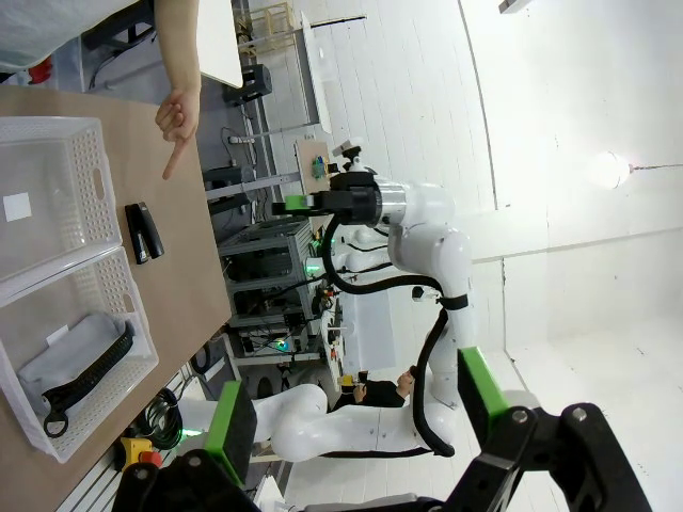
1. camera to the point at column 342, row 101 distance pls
Measured from the camera, the point at column 342, row 101 is 404.8 centimetres away.
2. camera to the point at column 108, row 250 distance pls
Measured from the camera, the point at column 108, row 250 is 51.8 centimetres away.
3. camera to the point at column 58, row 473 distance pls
Measured from the camera, the point at column 58, row 473 is 38.7 centimetres away.
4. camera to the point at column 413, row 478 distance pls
Measured from the camera, the point at column 413, row 478 is 284.9 centimetres away.
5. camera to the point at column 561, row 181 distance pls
Measured from the camera, the point at column 561, row 181 is 386.9 centimetres away.
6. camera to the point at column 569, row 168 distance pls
Measured from the camera, the point at column 569, row 168 is 380.9 centimetres away.
